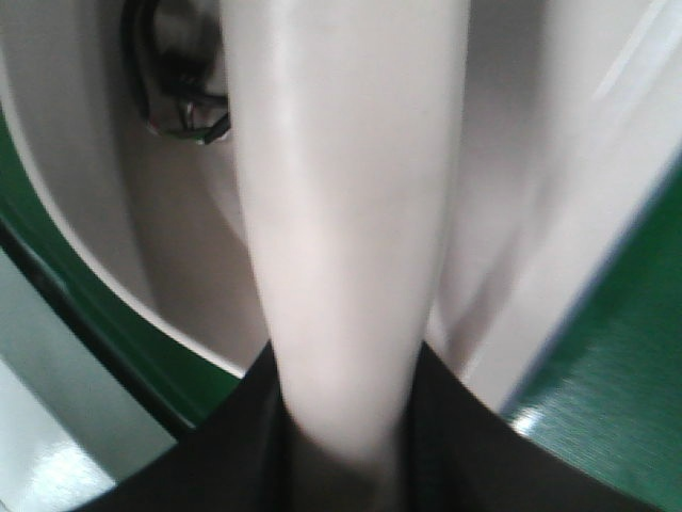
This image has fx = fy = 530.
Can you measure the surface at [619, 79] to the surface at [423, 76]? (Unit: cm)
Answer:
About 10.2 centimeters
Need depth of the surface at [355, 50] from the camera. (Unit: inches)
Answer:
About 3.1 inches
